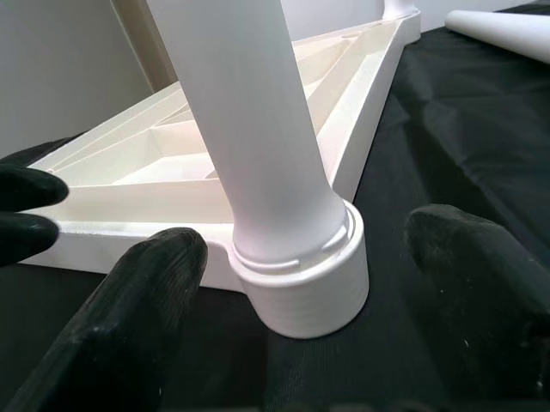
the spot at pixel <201, 20> z-depth = 3 in
camera depth of the spot at pixel <98, 217> = 8 in
the spot at pixel <243, 375> z distance from camera = 5 in
the spot at pixel <302, 388>/the spot at pixel <94, 148> closer to camera = the spot at pixel <302, 388>
